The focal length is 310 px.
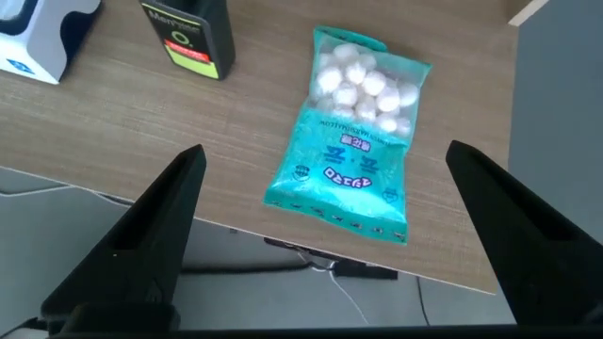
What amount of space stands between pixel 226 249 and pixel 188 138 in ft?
2.546

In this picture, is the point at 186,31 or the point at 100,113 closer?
the point at 186,31

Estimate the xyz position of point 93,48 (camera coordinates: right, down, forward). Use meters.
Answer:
(-0.220, -0.128, 0.326)

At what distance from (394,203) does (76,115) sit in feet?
1.079

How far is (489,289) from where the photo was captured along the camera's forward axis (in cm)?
30.7

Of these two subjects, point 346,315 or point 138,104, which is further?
point 346,315

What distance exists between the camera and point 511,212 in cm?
8.1

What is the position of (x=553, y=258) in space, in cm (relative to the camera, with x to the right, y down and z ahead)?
(5.7, 2.0, 6.8)

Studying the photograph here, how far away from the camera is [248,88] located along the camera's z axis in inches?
13.24

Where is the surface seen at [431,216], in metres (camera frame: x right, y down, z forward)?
(0.139, 0.051, 0.324)

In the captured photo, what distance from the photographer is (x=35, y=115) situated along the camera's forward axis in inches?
12.01

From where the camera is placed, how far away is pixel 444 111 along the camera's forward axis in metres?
0.356

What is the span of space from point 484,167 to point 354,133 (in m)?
0.201

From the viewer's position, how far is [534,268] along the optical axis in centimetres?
7.3

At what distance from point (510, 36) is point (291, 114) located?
0.309 m

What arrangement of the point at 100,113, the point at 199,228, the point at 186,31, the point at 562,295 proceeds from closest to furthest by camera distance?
the point at 562,295
the point at 186,31
the point at 100,113
the point at 199,228

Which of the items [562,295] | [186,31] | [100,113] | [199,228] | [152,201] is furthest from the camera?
[199,228]

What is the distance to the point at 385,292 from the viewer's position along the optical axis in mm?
1047

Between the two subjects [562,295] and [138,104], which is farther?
[138,104]

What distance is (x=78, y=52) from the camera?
323 mm

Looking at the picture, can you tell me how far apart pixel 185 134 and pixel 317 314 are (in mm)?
885

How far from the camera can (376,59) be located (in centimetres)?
32.6

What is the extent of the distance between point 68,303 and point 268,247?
1.004 metres
